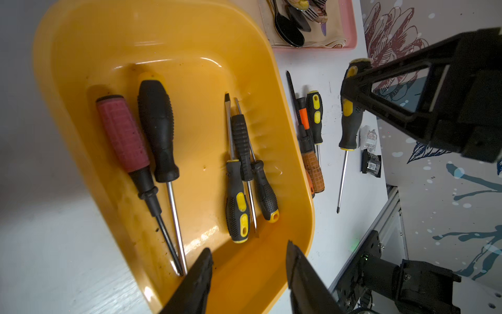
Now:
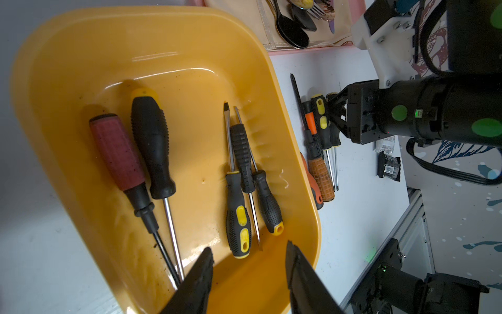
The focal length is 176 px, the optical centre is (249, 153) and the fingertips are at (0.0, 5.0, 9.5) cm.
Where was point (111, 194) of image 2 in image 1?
[116, 175]
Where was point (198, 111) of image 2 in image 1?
[200, 100]
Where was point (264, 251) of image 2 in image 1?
[260, 238]
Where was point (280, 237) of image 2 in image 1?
[276, 225]
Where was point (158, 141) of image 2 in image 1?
[164, 125]
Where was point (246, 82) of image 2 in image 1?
[247, 74]
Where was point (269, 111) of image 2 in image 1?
[269, 103]
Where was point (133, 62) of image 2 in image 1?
[138, 47]
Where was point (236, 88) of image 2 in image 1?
[237, 80]
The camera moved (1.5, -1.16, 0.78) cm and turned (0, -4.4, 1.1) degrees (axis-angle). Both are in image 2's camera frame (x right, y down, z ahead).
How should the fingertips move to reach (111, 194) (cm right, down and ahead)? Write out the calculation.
Same point in image 1: (116, 175)
Lens distortion: small
Corrected for the turn = (116, 175) rotated by (0, 4.4, -1.1) degrees = (137, 176)
Parallax in x = 137 - 111 = 26 px
Pixels from centre = 137 - 249 = -112 px
Depth = (focal length × move right - pixels from centre × move ahead) / parallax = (176 × 1.5 - (-112) × 0.78) / 26 = (264 - (-87.36)) / 26 = 351.36 / 26 = 13.5 cm
Right of the camera ≈ -10.6 cm
Down from the camera ≈ 2.9 cm
Offset = (right, down, depth) - fingertips = (-10.6, 2.9, 13.5) - (0.0, 5.0, 9.5) = (-10.6, -2.1, 4.0) cm
Between the fingers? no
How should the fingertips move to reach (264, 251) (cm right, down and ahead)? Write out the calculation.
Same point in image 1: (260, 238)
Lens distortion: small
Corrected for the turn = (260, 238) rotated by (0, 4.4, -1.1) degrees = (275, 238)
Parallax in y = 238 - 251 = -13 px
Pixels from centre = 238 - 153 = 85 px
Depth = (focal length × move down - pixels from centre × move ahead) / parallax = (176 × (-1.16) - 85 × 0.78) / (-13) = (-204.16 - 66.3) / (-13) = -270.46 / (-13) = 20.8 cm
Right of the camera ≈ 1.7 cm
Down from the camera ≈ 10.8 cm
Offset = (right, down, depth) - fingertips = (1.7, 10.8, 20.8) - (0.0, 5.0, 9.5) = (1.7, 5.8, 11.3) cm
Between the fingers? no
